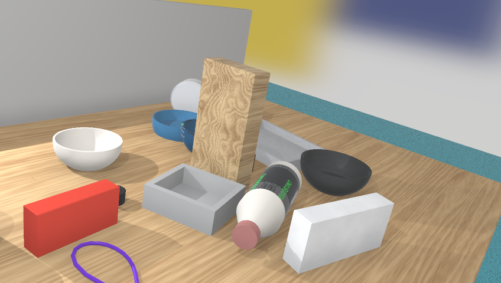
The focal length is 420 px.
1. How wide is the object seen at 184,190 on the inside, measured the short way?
7.2 cm.
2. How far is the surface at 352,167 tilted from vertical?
21 deg.
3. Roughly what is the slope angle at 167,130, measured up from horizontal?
86 deg.
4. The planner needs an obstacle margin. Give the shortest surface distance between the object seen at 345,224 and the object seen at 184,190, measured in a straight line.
8.9 cm.
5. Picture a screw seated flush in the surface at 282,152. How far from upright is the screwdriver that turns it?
0 deg.
